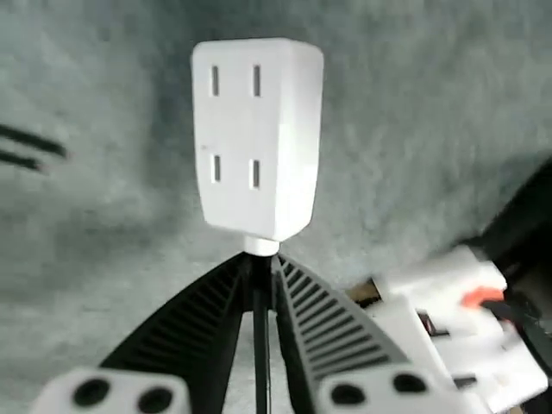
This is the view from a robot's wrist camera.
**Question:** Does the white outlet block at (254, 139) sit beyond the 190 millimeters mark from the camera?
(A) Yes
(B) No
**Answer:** B

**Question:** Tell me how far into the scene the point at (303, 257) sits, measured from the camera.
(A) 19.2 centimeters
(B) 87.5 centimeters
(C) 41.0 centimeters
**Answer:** A

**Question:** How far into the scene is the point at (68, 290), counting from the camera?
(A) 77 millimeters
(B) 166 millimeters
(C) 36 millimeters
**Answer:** B

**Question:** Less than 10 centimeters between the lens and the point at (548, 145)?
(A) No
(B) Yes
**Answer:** A

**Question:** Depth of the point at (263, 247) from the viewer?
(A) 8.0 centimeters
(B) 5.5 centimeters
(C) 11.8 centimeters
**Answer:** C

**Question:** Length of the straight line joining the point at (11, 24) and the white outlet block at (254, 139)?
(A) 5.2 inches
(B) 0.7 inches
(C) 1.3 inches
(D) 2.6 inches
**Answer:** D

